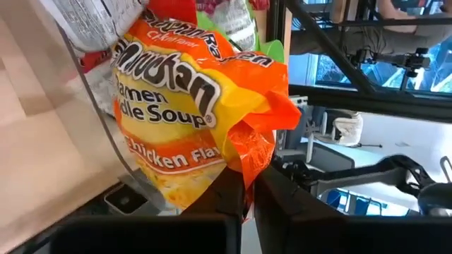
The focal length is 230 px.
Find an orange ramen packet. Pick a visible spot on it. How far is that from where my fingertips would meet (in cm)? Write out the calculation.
Where the fingertips would meet: pixel (248, 169), depth ≈ 11.0 cm
Orange ramen packet: pixel (203, 104), depth ≈ 8.5 cm
Ahead = object depth - fingertip depth = 8.5 - 11.0 = -2.5 cm
Right of the fingertips ≈ -1.9 cm
Down from the fingertips ≈ -2.8 cm
Total distance = sqrt(ahead^2 + right^2 + down^2) = sqrt((-2.5)^2 + (-1.9)^2 + (-2.8)^2) = 4.2 cm
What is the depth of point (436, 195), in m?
0.511
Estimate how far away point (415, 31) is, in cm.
144.4
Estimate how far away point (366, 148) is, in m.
4.145
